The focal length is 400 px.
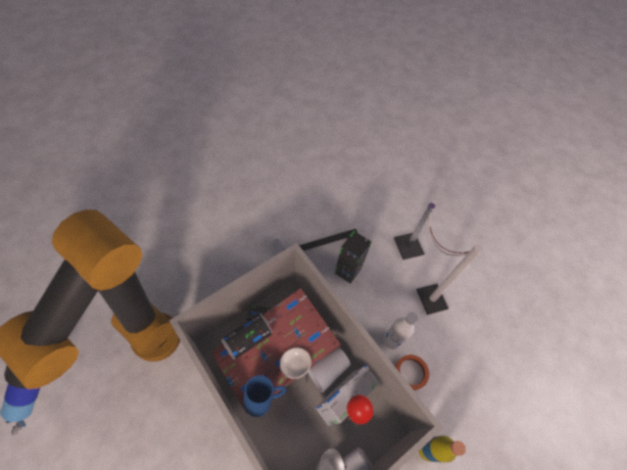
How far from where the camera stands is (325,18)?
2052mm

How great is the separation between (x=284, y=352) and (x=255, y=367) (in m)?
0.088

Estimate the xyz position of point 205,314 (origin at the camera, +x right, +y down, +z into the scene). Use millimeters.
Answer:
(-300, 222, 1096)

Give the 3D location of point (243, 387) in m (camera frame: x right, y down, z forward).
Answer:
(-0.187, 0.406, 1.052)

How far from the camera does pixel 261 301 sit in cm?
128.3

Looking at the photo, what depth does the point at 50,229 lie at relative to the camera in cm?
137.2

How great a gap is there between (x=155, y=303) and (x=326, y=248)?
0.593 meters

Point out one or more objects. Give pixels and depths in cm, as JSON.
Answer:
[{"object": "bottle", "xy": [400, 331], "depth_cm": 110.1}, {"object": "mug", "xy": [259, 395], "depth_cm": 103.1}, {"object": "box", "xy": [352, 257], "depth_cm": 117.9}]

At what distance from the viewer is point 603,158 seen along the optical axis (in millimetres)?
1674

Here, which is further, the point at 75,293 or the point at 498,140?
the point at 498,140

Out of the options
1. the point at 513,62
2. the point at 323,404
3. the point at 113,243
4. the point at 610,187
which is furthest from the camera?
the point at 513,62

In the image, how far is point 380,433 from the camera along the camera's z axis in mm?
1112

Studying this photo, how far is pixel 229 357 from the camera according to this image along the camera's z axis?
108.4 cm

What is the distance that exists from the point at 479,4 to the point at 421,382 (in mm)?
2084

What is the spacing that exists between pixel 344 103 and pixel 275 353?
1158 millimetres

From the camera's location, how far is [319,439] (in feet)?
3.599

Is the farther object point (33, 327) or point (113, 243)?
point (33, 327)

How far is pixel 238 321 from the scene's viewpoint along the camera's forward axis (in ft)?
4.088
